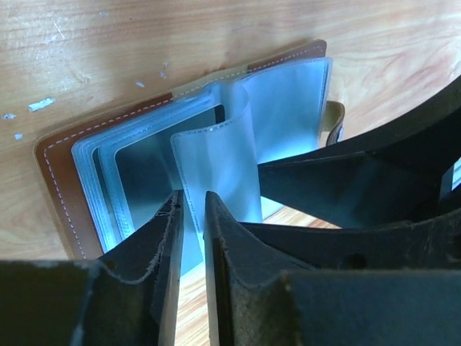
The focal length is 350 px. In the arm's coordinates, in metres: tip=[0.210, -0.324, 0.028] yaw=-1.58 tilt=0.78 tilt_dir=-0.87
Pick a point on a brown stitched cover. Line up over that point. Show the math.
Brown stitched cover: pixel (73, 219)
Going straight down, the gripper lands at: (181, 189)
Gap right in the picture ~ -0.047 m
Gap up in the picture ~ 0.000 m
Picture right, in the arm's axes = (cos(yaw), sin(yaw)) = (cos(-1.58), sin(-1.58)) = (-0.009, -1.000)
Picture up, in the arm's axes = (-sin(yaw), cos(yaw)) = (1.000, -0.009)
Move = gap right * picture right + gap up * picture up = -0.047 * (-0.009, -1.000) + 0.000 * (1.000, -0.009) = (0.000, 0.047) m
Target = tip + move = (0.210, -0.324) + (0.000, 0.047) = (0.210, -0.277) m
Distance to move = sqrt(0.000**2 + 0.047**2) = 0.047 m
Already lined up (within 0.02 m)? 0.047 >= 0.02, so no
